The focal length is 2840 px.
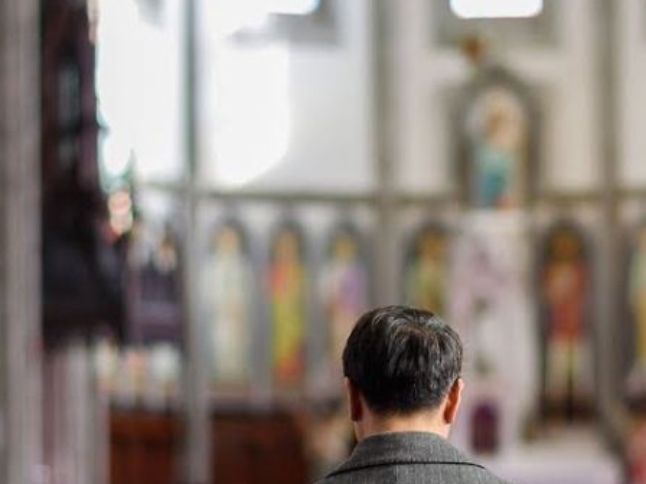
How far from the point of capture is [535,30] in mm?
35150

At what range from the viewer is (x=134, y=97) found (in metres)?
32.4

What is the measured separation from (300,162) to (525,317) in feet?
10.8

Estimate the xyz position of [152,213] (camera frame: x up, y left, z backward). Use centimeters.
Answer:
(32, 195, -3240)

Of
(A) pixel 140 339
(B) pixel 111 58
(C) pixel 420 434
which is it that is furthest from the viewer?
(B) pixel 111 58

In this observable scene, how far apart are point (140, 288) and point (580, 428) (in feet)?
29.6

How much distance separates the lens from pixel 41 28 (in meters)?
25.7

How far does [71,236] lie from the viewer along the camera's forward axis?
2586 centimetres

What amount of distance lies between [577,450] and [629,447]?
608 millimetres

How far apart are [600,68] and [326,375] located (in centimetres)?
505

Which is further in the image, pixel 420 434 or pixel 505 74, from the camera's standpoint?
pixel 505 74

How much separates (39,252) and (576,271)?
34.5 ft

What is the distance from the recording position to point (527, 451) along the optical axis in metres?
32.5

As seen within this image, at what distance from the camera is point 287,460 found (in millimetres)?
33380

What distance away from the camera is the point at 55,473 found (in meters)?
27.6

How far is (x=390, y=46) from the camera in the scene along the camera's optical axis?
34850 millimetres

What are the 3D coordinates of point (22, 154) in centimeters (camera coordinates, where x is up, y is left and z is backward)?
(76, 262, -2484)

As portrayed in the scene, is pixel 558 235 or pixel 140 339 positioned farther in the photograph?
pixel 558 235

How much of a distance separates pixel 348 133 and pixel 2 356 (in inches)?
433

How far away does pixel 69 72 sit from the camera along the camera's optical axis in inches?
1013

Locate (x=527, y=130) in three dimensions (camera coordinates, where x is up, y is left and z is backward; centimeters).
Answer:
(137, -249, -3468)

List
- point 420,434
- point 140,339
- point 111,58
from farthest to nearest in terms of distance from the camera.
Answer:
point 111,58, point 140,339, point 420,434
